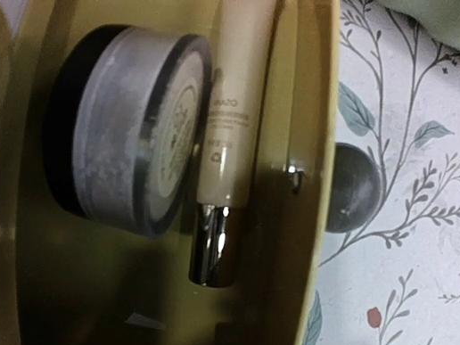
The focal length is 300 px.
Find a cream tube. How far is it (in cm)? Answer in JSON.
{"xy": [247, 20], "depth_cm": 10.0}
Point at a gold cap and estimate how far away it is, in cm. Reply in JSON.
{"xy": [216, 242], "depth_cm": 10.3}
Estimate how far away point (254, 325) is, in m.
0.117
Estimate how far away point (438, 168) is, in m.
0.117
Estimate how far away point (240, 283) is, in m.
0.119
